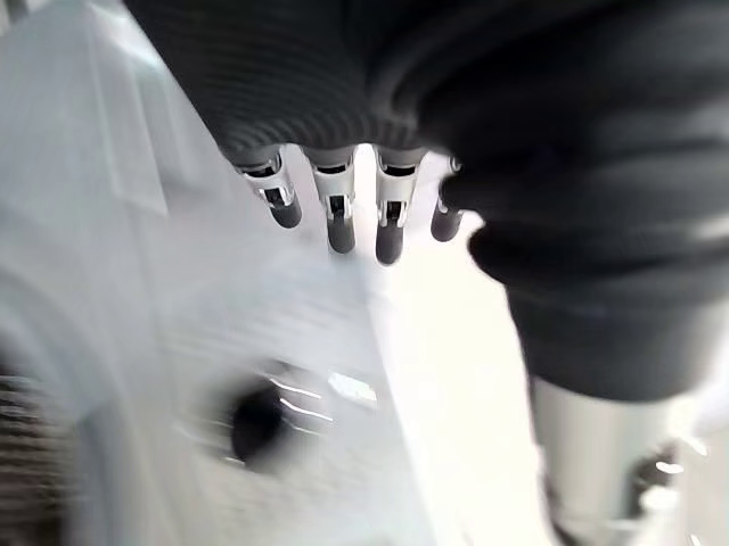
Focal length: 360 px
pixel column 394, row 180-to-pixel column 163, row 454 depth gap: 8 cm
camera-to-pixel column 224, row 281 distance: 20 cm
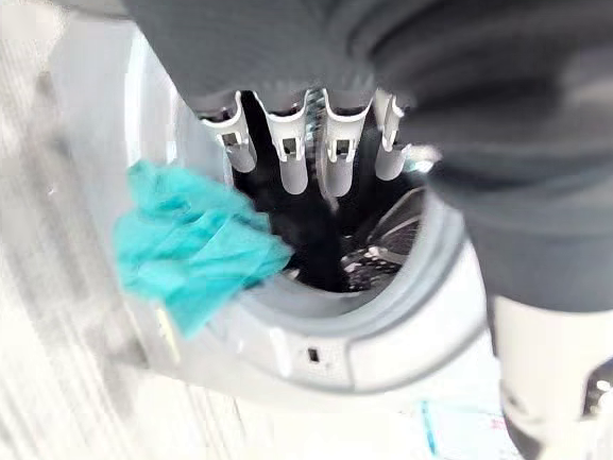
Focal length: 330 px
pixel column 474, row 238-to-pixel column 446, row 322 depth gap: 18 cm
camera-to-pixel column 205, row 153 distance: 38 cm
